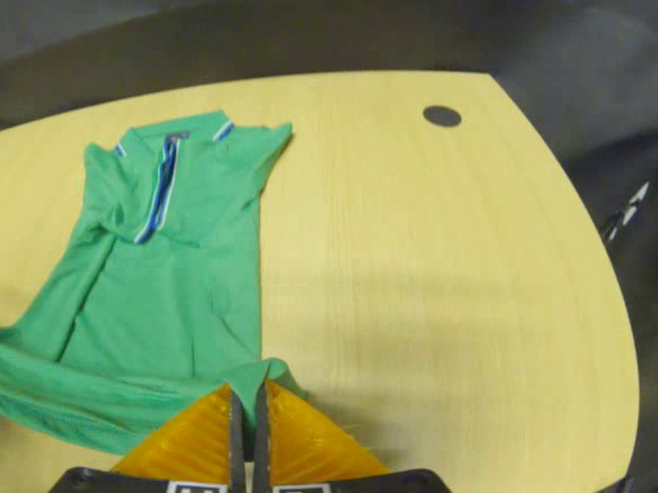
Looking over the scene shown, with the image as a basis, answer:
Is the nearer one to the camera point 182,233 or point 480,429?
point 480,429

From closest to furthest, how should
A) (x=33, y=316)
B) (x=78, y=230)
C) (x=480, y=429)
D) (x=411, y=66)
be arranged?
(x=480, y=429) < (x=33, y=316) < (x=78, y=230) < (x=411, y=66)

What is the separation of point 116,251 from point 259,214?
0.522 feet

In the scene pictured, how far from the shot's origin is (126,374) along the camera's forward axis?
0.258 m

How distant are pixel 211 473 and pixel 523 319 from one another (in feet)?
0.976

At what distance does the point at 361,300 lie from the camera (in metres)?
0.311

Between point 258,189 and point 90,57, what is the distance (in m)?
0.441

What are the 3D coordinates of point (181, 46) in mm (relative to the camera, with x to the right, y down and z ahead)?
(-218, -365, 463)

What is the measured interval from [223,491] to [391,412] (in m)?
0.218

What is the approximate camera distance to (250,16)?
0.427 metres

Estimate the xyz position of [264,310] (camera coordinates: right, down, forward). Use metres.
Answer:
(-0.054, 0.063, 0.307)

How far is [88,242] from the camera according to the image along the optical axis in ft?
1.073

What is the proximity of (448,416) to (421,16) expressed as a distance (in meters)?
0.569

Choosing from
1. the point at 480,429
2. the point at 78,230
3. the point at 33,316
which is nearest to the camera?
the point at 480,429

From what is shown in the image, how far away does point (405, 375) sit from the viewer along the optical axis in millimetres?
270

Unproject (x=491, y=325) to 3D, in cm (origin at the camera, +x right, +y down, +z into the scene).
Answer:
(14.5, 7.7, 29.1)

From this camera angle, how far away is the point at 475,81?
532 mm

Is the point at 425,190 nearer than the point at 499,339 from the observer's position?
No

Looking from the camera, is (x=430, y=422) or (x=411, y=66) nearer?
(x=430, y=422)

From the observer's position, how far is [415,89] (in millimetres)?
512

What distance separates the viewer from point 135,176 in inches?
15.42

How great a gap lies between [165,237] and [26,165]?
0.384 meters

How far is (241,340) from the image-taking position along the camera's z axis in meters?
0.286
